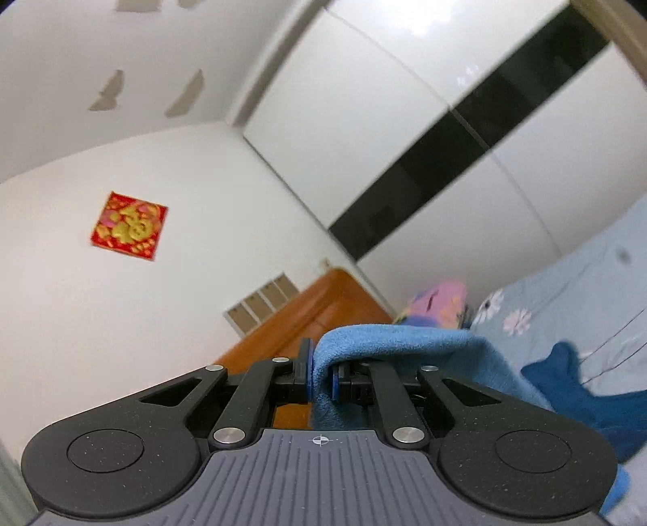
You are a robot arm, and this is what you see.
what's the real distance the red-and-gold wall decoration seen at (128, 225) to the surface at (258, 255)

70 cm.

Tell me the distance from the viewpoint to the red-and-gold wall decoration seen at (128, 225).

122 cm.

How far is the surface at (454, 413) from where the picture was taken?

6 cm.

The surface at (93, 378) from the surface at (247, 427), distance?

121 cm.

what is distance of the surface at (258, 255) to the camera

158 cm.

